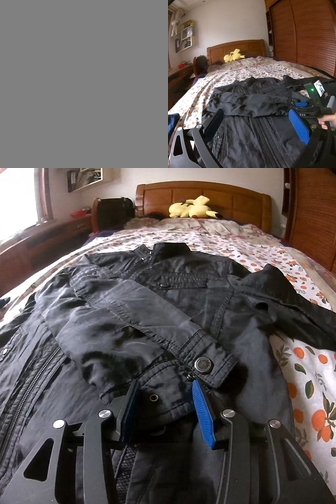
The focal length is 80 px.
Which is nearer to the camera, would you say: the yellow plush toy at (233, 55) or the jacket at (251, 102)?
The jacket is closest.
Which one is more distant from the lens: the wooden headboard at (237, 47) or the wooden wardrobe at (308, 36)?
Farther: the wooden headboard
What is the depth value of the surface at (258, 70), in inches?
39 inches from the camera.
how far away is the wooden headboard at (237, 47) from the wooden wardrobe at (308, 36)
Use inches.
62 inches
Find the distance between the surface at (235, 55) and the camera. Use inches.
It's about 67 inches away.
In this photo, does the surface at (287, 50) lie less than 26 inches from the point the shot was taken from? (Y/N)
N
